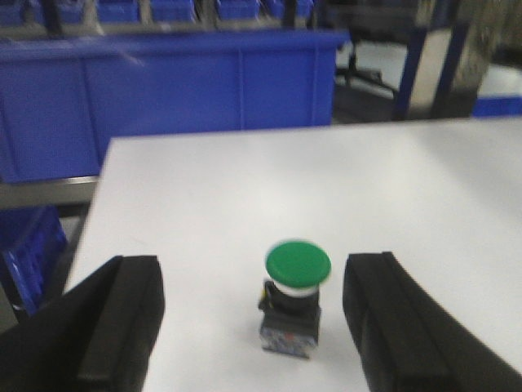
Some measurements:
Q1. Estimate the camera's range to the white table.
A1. 0.432 meters

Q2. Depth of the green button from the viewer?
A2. 0.219 meters

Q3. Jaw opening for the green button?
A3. 0.036 meters

